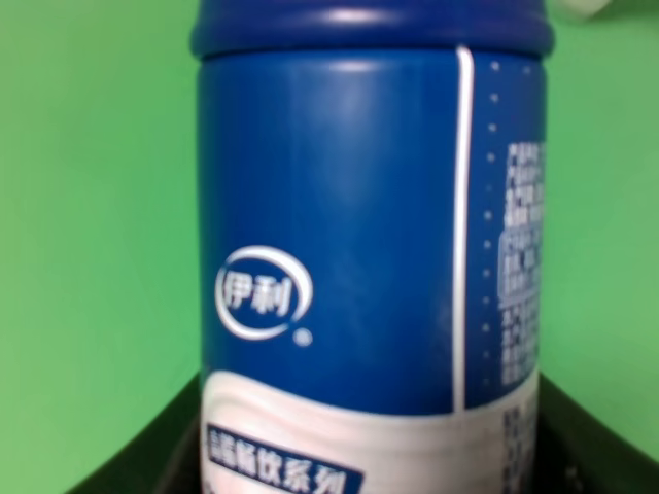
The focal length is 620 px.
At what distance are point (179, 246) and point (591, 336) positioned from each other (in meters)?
0.177

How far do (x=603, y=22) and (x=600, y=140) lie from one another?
0.062 m

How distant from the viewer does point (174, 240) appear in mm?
241

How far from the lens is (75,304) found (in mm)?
227

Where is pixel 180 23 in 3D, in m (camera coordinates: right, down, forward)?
(-0.061, -0.092, 0.262)

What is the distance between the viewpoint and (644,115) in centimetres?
31.1

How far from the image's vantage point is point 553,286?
0.275 m

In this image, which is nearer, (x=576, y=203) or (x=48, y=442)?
(x=48, y=442)

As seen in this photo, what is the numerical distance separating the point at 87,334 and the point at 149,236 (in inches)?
1.66

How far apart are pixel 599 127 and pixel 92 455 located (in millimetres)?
263

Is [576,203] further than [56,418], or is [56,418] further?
[576,203]

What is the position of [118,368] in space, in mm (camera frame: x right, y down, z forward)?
(-75, 45, 225)

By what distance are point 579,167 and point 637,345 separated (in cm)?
8.5

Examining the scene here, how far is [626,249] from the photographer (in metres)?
0.288

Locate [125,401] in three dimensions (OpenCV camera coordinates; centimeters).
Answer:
(-7.2, 5.6, 22.3)

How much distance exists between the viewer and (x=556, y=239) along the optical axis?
0.283m

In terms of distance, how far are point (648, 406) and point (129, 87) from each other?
252 millimetres

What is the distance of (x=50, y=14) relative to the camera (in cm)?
25.2

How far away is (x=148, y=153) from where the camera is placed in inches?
9.71

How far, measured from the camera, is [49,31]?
0.822 feet
